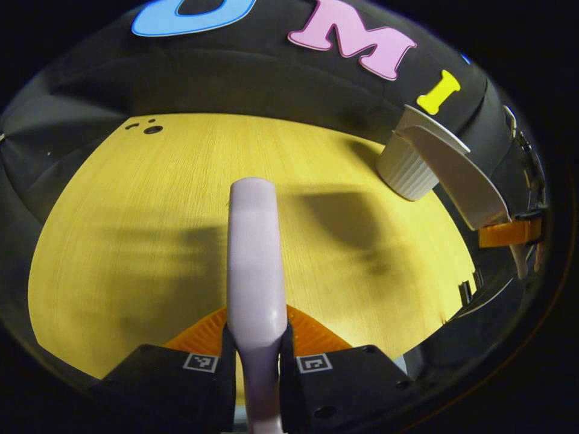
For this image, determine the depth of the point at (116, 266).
0.166 metres.
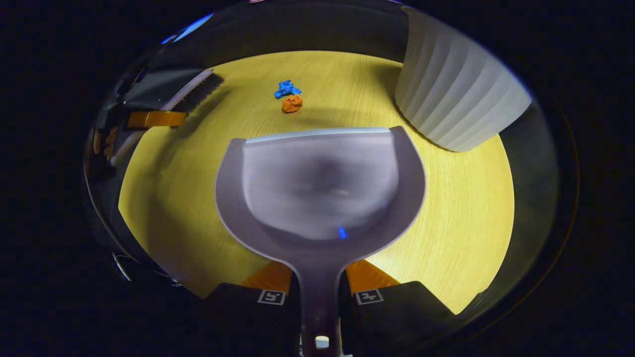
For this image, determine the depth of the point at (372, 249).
0.108 metres.
